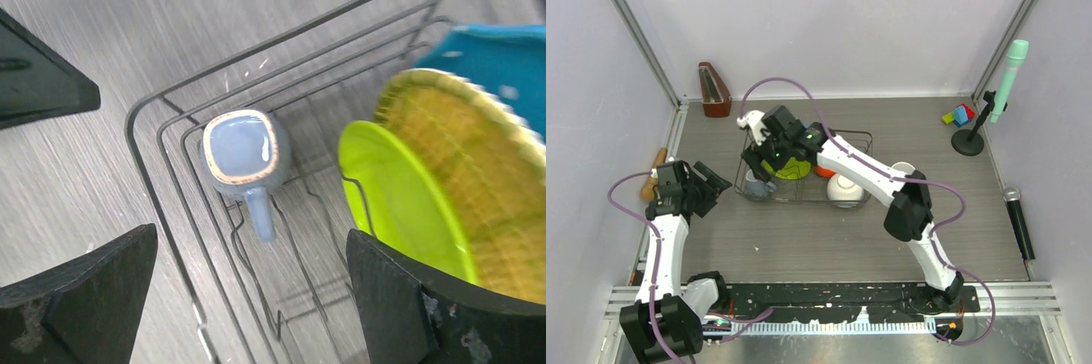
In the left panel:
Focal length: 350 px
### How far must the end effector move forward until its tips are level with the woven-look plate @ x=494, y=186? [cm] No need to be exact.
Still 3cm.

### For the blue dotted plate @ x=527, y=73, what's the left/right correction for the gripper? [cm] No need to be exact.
I'd say 13cm right.

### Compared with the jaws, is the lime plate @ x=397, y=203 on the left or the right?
Easy: right.

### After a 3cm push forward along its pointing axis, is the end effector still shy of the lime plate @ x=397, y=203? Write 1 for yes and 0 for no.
1

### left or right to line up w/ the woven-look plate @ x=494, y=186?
The woven-look plate @ x=494, y=186? right.

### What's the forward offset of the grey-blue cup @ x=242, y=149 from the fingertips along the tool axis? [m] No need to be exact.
Looks like 0.07m.

